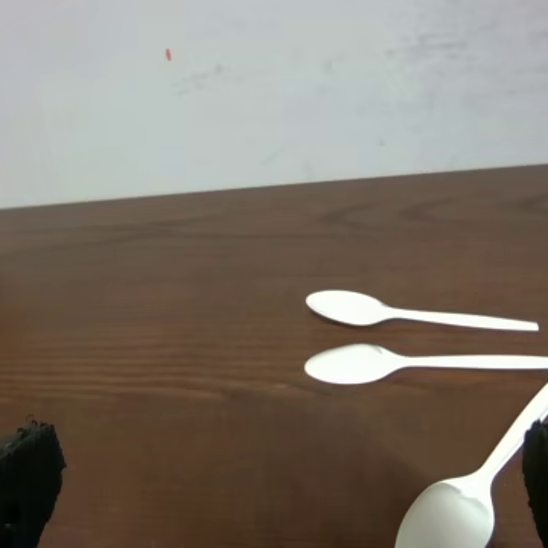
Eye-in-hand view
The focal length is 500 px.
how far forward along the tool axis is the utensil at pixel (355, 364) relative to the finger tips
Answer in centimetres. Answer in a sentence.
In the gripper's forward direction, the gap from the tips to the utensil at pixel (355, 364) measures 20.9cm.
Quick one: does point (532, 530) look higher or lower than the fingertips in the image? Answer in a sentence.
In the image, point (532, 530) appears lower than the fingertips.
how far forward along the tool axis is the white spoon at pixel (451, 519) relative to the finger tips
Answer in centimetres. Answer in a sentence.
In the gripper's forward direction, the gap from the tips to the white spoon at pixel (451, 519) measures 9.3cm.
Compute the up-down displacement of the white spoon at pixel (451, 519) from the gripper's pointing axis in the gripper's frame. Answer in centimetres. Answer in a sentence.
In the gripper's frame, the white spoon at pixel (451, 519) sits relative to its pointing line, up or down, at 14.1cm down.
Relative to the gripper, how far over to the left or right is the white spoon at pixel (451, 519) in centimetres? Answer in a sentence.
Lining my fingers up with the white spoon at pixel (451, 519) takes a sideways move of 8.1cm to the right.
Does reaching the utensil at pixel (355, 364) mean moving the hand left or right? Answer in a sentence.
To reach the utensil at pixel (355, 364), the hand has to go right.
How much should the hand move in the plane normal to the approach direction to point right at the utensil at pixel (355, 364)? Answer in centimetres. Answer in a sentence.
The in-plane displacement from the gripper axis to the utensil at pixel (355, 364) amounts to 4.8cm to the right and 13.4cm down.
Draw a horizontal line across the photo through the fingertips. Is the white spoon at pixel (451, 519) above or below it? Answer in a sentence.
In the photo, the white spoon at pixel (451, 519) is below the fingertips.
